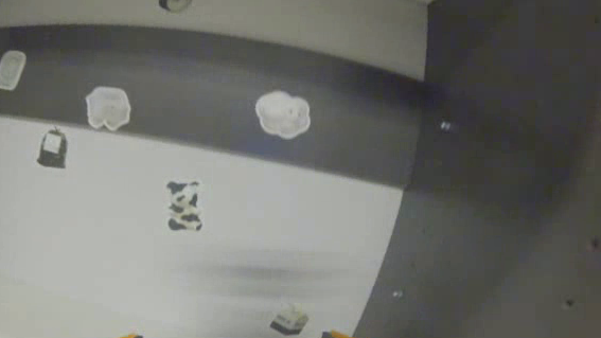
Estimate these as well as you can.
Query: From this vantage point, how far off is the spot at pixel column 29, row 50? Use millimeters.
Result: 246 mm.
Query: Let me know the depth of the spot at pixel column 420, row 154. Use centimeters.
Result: Somewhere near 30.1 cm.
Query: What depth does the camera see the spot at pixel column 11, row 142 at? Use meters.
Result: The spot at pixel column 11, row 142 sits about 0.251 m away.
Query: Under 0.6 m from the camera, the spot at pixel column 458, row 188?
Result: Yes.
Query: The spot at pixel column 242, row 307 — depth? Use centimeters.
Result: Estimated at 30.2 cm.
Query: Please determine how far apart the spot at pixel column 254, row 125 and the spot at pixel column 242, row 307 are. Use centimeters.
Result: About 19.7 cm.
